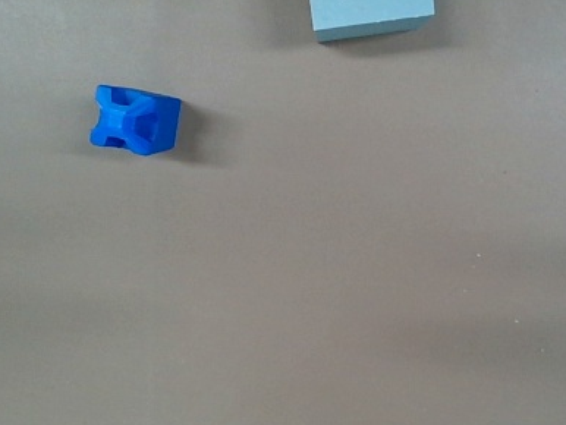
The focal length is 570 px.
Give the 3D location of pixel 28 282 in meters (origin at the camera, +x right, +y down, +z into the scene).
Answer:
(-0.238, 0.066, 0.554)

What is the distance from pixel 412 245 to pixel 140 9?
0.317 m

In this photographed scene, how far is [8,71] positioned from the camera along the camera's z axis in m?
0.523

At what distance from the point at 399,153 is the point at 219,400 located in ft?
0.977

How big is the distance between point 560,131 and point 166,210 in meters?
0.366

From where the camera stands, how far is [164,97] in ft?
1.610

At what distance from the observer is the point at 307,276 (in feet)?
1.744

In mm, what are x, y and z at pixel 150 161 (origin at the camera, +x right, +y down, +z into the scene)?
(-118, -45, 527)

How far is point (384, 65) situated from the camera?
0.496 metres

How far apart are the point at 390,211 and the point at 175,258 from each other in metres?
0.205

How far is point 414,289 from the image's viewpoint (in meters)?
0.525

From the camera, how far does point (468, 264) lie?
0.516m

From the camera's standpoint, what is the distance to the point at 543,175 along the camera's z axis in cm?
49.8

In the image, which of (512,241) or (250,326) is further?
(250,326)

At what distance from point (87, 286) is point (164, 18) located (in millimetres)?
255

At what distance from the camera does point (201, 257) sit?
53.7 cm

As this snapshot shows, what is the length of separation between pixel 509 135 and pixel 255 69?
0.234 meters

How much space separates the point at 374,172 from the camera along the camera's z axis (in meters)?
0.511

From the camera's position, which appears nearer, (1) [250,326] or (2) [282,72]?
(2) [282,72]

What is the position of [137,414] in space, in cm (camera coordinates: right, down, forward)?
(-14.4, 20.1, 56.8)
